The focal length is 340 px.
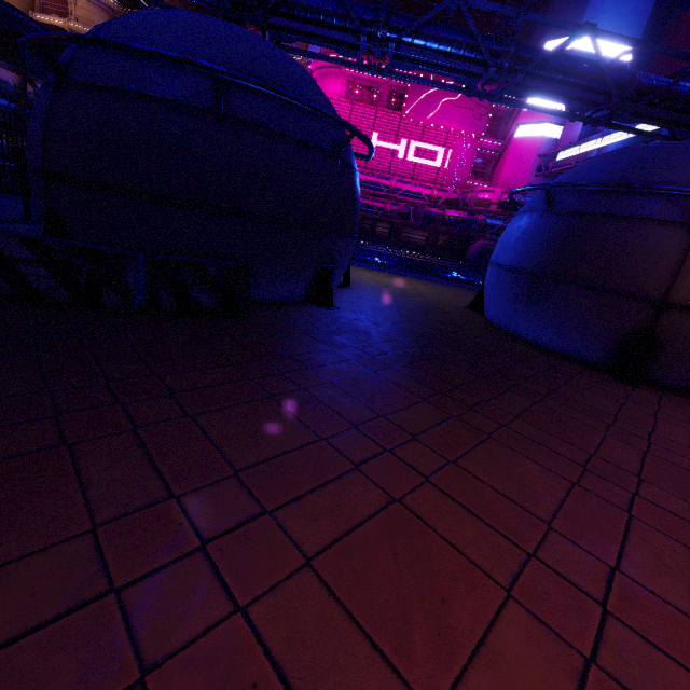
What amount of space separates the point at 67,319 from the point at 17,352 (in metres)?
1.13

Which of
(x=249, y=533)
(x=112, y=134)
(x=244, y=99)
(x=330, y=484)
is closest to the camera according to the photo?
(x=249, y=533)

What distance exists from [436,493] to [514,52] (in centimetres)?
1692

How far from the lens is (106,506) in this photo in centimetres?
214

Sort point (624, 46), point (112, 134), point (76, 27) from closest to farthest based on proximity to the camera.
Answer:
point (112, 134) < point (624, 46) < point (76, 27)

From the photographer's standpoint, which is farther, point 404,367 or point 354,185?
point 354,185

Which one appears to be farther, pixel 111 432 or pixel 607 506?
pixel 607 506

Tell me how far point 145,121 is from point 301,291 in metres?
4.02

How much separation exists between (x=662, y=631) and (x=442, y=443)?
1884 millimetres

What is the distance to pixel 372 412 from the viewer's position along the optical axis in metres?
3.90

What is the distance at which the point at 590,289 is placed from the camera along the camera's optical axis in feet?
24.7

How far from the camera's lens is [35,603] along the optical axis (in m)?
1.60

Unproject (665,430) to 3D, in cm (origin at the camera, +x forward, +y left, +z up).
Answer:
(513, -477, -128)

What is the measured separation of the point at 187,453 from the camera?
2.71 meters

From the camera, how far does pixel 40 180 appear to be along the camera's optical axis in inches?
249

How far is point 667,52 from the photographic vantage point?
42.8ft

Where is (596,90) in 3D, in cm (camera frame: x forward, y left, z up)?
(1370, -1000, 1013)

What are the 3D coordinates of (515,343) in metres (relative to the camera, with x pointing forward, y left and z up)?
(8.62, -4.27, 0.04)

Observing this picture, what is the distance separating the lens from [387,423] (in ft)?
12.3

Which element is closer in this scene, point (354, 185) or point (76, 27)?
point (354, 185)

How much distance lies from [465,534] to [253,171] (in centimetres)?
623

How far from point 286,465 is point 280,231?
200 inches

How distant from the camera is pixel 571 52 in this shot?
33.6m
